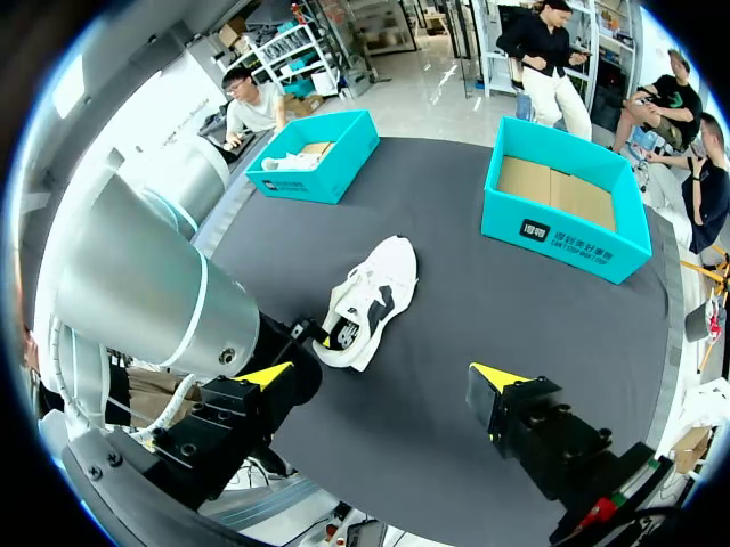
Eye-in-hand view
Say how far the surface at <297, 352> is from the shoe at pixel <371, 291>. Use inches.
7.9 inches
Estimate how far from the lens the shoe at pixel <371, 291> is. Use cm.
41.5 centimetres
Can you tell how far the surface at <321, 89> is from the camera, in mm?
2694 millimetres
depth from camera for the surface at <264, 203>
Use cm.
78.1 centimetres
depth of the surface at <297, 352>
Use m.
0.235 metres
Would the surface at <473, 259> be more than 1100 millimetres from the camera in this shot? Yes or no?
No
